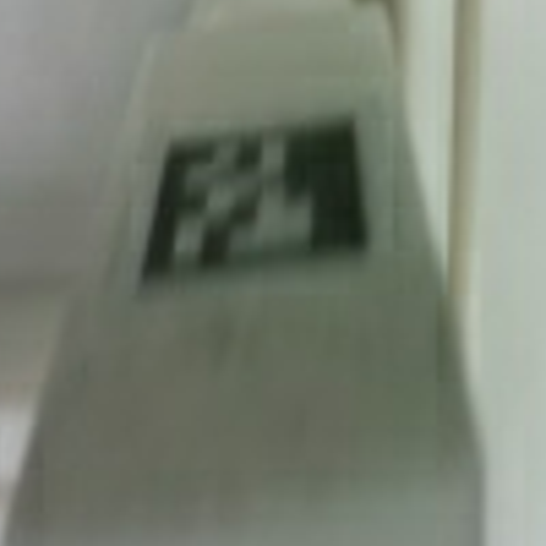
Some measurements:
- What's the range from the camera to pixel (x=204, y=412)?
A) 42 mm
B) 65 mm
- B)
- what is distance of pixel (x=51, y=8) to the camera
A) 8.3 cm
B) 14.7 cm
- B)
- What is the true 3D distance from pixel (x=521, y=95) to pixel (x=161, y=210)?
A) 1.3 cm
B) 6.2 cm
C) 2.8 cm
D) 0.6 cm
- B)
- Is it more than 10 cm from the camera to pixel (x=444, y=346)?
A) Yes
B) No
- B)
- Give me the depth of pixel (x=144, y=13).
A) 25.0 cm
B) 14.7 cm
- B)
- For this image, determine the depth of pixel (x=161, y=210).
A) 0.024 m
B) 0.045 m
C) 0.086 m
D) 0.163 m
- C)
